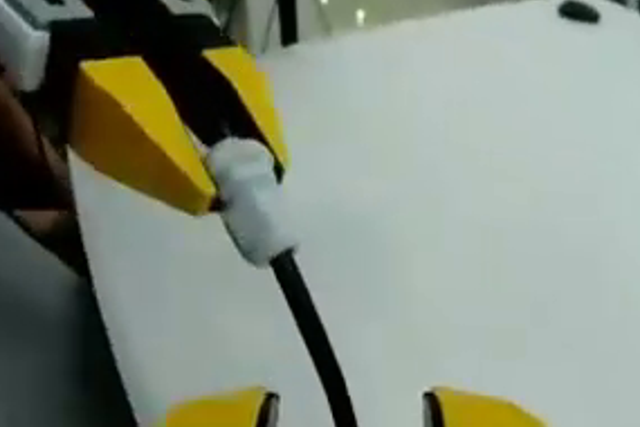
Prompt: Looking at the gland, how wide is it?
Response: 16 mm

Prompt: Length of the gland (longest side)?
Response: 33 mm

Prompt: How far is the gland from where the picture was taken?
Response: 118 mm

